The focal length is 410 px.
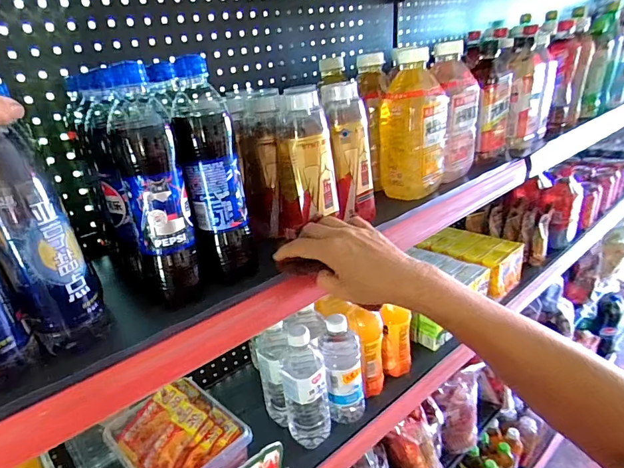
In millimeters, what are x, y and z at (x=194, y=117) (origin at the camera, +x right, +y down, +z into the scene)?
(-116, -114, 398)

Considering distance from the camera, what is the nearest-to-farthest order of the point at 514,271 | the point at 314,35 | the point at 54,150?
the point at 54,150 → the point at 314,35 → the point at 514,271

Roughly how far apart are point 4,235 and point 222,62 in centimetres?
46.0

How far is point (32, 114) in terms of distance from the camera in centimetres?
49.9

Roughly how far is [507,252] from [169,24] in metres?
0.86

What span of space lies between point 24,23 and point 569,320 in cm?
162.3

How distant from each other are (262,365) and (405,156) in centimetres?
39.9

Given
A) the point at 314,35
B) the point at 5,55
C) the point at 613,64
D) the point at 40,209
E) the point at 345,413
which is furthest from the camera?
the point at 613,64

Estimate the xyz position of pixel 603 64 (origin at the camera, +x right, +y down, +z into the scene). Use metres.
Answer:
(0.782, -0.452, 1.197)

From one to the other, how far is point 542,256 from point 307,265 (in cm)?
96.2

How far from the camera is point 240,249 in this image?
0.46 metres

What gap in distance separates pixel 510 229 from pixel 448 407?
20.71 inches

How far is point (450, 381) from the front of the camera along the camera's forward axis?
0.97 metres

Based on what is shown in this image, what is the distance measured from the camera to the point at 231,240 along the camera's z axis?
17.74 inches

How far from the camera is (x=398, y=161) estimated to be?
641mm

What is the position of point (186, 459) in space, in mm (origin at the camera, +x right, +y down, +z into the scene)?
(-171, 306, 520)

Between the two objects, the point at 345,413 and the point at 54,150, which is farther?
the point at 345,413

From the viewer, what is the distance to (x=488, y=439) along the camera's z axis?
138.4 centimetres

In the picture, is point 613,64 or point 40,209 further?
point 613,64

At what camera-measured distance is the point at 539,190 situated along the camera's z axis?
129.3 cm

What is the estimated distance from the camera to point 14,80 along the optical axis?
47.9 cm

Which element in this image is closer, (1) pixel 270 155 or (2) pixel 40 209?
(2) pixel 40 209

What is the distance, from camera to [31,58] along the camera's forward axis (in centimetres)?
48.8
